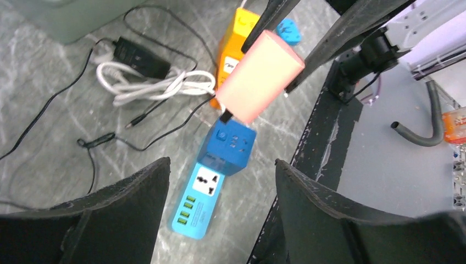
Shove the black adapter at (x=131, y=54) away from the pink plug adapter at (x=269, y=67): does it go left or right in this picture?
Left

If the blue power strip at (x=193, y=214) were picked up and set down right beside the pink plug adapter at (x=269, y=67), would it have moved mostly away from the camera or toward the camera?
Toward the camera

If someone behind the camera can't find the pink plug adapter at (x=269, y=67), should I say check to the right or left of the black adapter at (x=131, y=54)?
Right

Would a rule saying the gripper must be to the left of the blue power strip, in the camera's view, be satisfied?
No

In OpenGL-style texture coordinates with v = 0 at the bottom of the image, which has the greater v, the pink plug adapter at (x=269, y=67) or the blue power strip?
The pink plug adapter

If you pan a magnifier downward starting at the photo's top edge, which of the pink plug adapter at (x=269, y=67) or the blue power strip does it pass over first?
The pink plug adapter

